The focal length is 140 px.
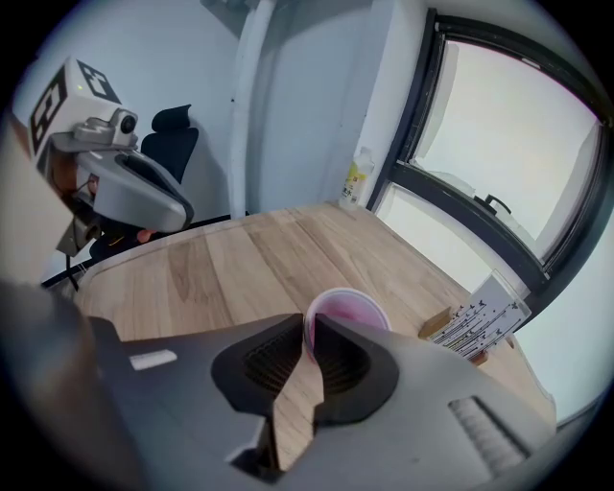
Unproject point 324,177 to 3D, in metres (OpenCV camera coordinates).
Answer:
(0.059, -0.262, 0.545)

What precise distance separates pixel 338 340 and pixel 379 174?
2.370 feet

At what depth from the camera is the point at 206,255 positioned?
0.21 m

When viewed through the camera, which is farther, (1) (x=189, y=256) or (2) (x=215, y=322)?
(1) (x=189, y=256)

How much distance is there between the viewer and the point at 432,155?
0.47m

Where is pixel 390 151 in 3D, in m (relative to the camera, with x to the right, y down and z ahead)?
(0.358, -0.405, 0.527)

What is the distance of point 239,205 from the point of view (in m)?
0.94

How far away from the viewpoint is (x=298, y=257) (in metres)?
0.26

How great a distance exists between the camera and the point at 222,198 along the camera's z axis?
123.2 cm

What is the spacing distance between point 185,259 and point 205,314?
0.360 feet

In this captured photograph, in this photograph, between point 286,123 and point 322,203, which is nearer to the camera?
point 322,203

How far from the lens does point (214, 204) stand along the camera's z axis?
1224 millimetres

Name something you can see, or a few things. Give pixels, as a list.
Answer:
- dark office chair (174, 135)

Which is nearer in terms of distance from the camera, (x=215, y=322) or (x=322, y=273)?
(x=215, y=322)

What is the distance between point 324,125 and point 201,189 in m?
1.17

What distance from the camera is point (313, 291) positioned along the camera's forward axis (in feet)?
0.68

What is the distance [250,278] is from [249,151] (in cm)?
120.4

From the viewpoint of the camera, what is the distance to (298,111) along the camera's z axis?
53.2 centimetres
